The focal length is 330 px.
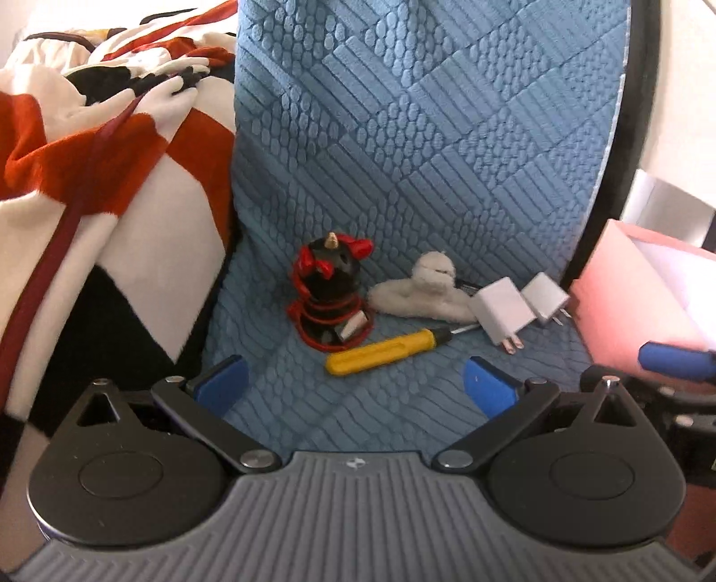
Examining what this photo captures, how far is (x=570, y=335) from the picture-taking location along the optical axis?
315 millimetres

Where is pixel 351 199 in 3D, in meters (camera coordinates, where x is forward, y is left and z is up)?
(0.291, 0.004, 0.078)

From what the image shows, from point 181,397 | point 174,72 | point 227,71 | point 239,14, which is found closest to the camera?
point 181,397

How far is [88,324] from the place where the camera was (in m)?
0.13

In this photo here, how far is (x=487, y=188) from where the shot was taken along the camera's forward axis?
28.4 centimetres

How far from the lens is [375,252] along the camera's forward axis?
0.32 meters

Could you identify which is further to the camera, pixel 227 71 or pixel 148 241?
pixel 227 71

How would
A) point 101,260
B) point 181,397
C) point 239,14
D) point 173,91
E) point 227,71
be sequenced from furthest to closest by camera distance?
point 227,71, point 173,91, point 239,14, point 101,260, point 181,397

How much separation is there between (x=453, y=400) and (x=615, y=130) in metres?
0.33

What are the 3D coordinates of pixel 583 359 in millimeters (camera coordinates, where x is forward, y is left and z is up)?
(290, -240, -75)

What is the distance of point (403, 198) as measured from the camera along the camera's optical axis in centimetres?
29.2

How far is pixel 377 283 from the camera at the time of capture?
33.9 cm

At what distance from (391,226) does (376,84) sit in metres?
0.13

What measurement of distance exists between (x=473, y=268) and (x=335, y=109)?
0.21 metres

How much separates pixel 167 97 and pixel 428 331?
31.4cm

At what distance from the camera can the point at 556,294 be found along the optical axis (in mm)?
312

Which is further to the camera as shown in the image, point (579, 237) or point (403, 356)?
point (579, 237)

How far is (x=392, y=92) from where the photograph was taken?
0.23m

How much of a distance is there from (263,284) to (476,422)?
0.718ft

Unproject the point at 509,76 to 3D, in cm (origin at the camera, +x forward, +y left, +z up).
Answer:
(21.9, -12.9, 17.8)

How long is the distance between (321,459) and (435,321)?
0.880ft

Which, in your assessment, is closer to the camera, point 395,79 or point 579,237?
point 395,79

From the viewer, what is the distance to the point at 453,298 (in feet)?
1.03
